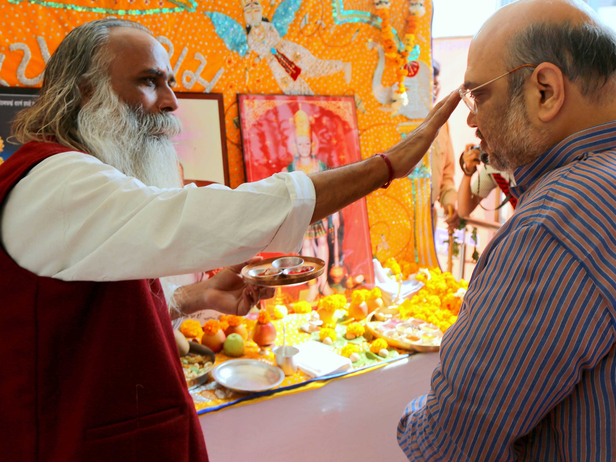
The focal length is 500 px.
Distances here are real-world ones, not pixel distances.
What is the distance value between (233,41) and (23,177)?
252cm

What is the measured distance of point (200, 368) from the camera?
262 centimetres

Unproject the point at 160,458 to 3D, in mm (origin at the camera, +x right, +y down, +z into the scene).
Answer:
(-363, 564, 1269)

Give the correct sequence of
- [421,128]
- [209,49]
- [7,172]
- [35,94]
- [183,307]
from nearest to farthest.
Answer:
[7,172], [421,128], [183,307], [35,94], [209,49]

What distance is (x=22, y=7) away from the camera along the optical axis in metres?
2.71

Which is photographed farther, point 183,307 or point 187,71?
point 187,71

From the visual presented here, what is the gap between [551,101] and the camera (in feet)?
3.46

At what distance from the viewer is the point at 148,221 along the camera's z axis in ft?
3.40

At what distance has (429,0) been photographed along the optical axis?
4293mm

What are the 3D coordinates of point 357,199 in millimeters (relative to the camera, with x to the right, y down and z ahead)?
(120, -78, 1219)

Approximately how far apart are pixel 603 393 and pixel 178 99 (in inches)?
115

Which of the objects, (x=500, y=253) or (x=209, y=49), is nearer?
(x=500, y=253)

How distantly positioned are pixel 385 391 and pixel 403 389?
0.32 feet

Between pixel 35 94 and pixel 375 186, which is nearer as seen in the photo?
pixel 375 186

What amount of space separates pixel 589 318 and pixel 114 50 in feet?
4.51

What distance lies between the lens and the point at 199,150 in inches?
126

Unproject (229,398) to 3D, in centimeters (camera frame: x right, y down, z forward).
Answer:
(-36, 78, 237)

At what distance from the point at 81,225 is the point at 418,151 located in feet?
2.75

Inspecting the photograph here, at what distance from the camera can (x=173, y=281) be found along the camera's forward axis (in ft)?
6.40

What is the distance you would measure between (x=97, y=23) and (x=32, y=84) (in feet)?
5.14

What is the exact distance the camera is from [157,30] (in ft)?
10.1

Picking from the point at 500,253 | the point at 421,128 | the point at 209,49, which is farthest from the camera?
the point at 209,49

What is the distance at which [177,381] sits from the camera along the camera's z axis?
1282 mm
